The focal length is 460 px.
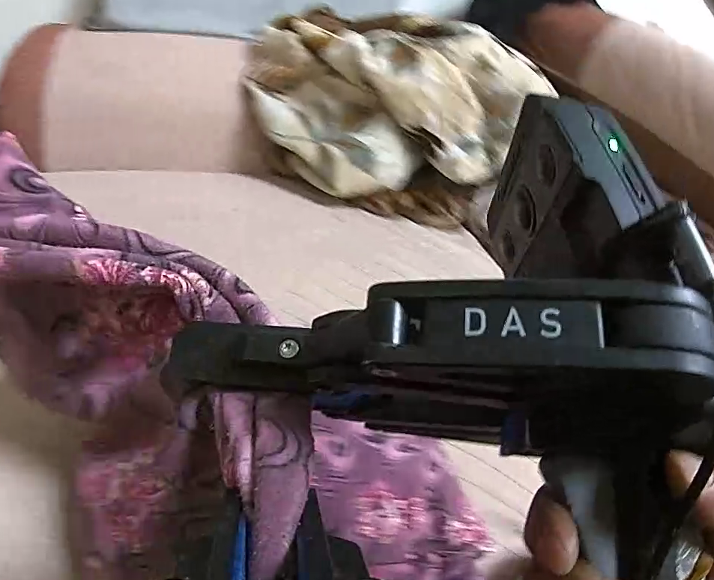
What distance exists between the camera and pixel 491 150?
0.699 m

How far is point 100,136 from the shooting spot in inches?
23.77

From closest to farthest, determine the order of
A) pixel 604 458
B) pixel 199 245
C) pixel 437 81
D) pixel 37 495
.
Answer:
pixel 604 458, pixel 37 495, pixel 199 245, pixel 437 81

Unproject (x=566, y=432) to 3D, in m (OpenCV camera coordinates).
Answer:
(0.051, 0.031, 0.097)

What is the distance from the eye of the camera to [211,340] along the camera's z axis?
0.110 m

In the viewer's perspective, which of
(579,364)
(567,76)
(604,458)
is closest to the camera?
(579,364)

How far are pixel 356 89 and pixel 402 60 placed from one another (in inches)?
3.38

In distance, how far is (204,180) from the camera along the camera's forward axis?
2.173 feet

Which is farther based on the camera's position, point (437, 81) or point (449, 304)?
point (437, 81)

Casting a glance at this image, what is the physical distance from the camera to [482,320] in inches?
3.28

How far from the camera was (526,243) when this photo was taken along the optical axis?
144mm

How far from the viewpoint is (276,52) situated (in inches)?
26.53

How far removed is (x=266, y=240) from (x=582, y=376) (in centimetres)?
51.2

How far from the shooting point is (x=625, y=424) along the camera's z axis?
0.095m

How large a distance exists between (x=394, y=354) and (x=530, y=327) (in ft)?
0.086

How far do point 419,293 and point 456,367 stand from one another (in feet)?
0.051

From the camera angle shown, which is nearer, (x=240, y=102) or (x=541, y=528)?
(x=541, y=528)

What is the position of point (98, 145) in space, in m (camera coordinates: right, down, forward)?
(-0.383, -0.243, 0.608)

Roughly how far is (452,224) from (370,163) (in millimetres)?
190

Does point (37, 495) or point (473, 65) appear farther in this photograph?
point (473, 65)

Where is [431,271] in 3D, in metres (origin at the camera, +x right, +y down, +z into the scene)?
(0.101, -0.027, 0.622)

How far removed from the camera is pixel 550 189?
13.6 centimetres

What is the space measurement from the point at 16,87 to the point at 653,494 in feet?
2.725
